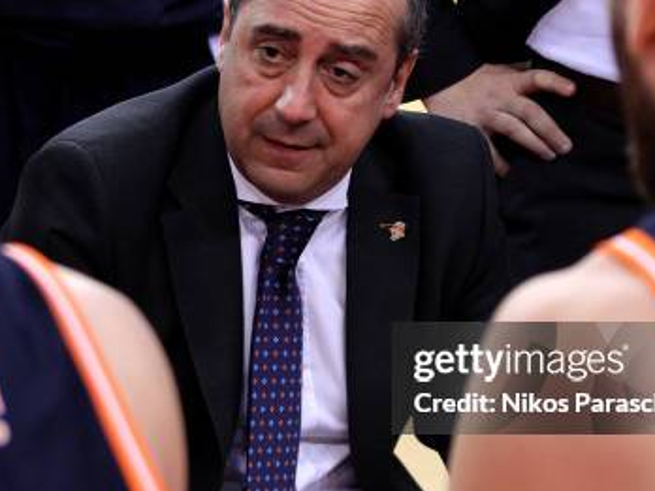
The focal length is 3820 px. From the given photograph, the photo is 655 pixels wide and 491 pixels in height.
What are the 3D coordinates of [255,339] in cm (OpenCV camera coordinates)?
(-10, 13, 534)

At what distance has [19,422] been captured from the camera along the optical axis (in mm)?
3095

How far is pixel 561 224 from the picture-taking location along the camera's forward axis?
616cm

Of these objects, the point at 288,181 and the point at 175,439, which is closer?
the point at 175,439

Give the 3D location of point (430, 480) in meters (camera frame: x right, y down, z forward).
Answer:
(0.18, 0.41, 6.59)

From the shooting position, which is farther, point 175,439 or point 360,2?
point 360,2

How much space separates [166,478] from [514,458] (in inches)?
11.7

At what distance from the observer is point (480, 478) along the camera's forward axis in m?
3.24

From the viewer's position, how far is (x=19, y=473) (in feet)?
10.1

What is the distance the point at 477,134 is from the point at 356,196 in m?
0.31

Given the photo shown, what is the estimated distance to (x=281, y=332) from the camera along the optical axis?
537cm

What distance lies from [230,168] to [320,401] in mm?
369

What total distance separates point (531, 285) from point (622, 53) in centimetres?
29

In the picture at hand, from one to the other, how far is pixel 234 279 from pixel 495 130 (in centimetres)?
99

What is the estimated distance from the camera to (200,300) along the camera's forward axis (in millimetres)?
5307

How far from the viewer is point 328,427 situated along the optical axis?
5437mm

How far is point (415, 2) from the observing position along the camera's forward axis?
579cm

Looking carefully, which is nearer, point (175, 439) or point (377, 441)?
point (175, 439)

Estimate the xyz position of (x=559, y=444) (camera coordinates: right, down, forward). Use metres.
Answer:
(0.19, 0.17, 3.20)

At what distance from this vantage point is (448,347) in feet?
18.4

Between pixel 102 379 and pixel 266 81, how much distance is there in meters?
2.39
